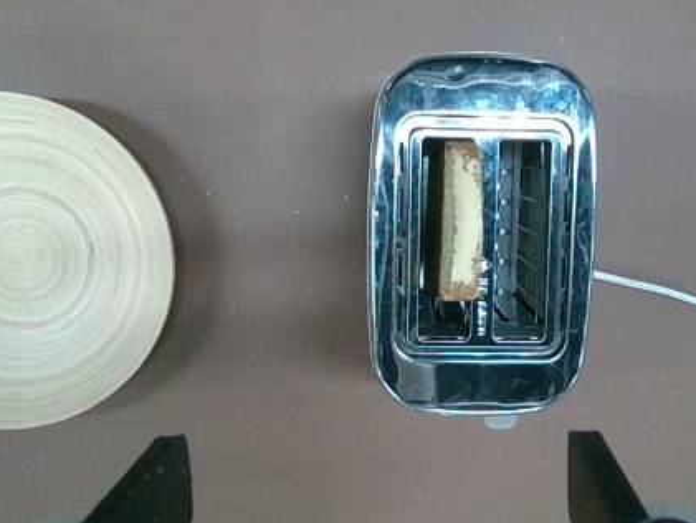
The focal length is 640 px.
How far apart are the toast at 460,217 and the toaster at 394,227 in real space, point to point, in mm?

45 millimetres

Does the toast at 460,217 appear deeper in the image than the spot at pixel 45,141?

no

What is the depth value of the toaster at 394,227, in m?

0.429 metres

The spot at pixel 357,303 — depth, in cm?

62.3 centimetres

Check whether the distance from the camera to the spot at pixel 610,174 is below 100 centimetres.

yes

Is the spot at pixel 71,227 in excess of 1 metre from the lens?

no

